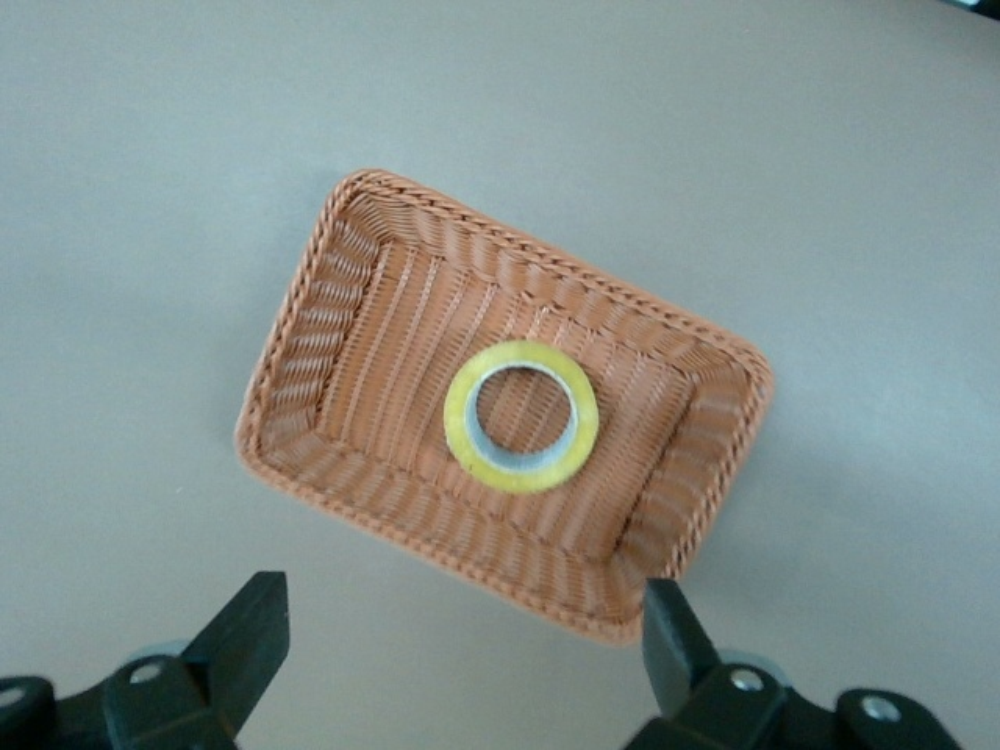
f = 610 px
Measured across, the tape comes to 11.3 centimetres.
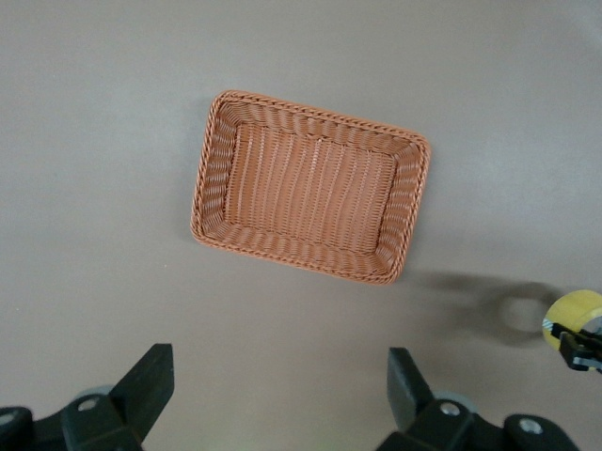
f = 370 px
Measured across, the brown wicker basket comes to 24.3 centimetres.
